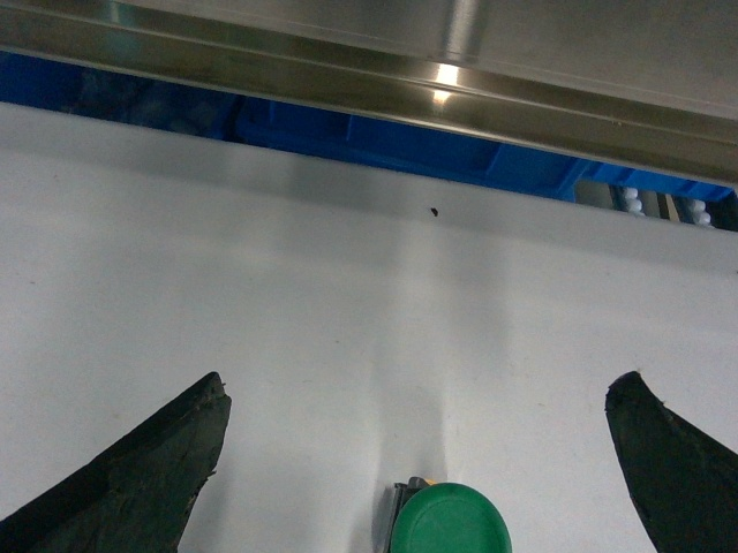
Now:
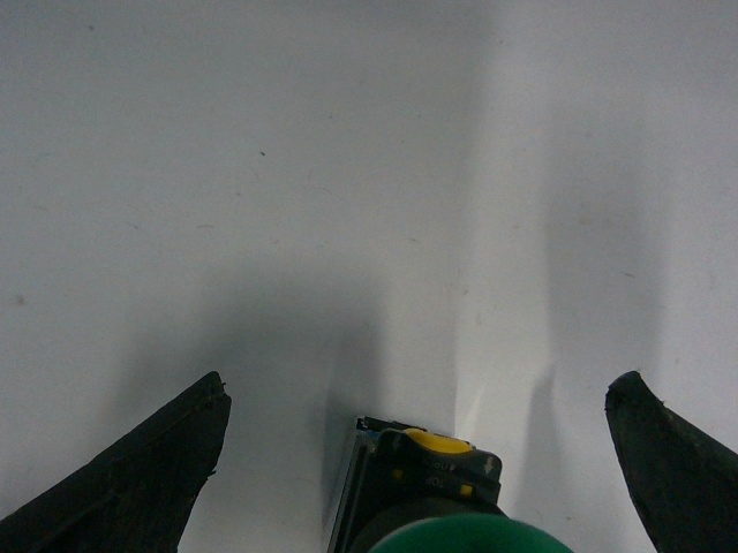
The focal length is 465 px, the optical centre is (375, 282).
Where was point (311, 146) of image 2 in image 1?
[367, 337]
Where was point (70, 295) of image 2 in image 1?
[239, 419]
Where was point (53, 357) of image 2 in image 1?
[229, 455]
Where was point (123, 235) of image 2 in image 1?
[268, 386]
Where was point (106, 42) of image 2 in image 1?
[262, 284]
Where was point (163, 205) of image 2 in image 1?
[289, 370]
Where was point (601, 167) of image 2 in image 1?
[529, 344]
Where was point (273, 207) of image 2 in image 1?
[348, 370]
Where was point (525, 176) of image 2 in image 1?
[485, 350]
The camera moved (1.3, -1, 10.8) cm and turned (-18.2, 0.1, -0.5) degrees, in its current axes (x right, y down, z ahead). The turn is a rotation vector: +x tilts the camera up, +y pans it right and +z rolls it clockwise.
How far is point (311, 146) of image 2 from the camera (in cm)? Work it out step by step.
In image 1: (367, 337)
Lens distortion: small
Corrected for the turn = (367, 337) rotated by (18.2, -0.1, 0.5) degrees = (366, 188)
Shift in x = 366 - 311 = 55 px
Pixels from centre = 366 - 375 = -9 px
Depth = (focal length * move right - pixels from centre * move ahead) / shift = (465 * 1.3 - (-9) * 10.8) / 55 = (604.5 - (-97.2)) / 55 = 701.7 / 55 = 12.8 cm
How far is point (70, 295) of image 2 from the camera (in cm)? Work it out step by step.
In image 1: (239, 419)
Lens distortion: small
Corrected for the turn = (239, 419) rotated by (18.2, -0.1, 0.5) degrees = (243, 266)
Shift in x = 243 - 70 = 173 px
Pixels from centre = 243 - 375 = -132 px
Depth = (focal length * move right - pixels from centre * move ahead) / shift = (465 * 1.3 - (-132) * 10.8) / 173 = (604.5 - (-1425.6)) / 173 = 2030.1 / 173 = 11.7 cm
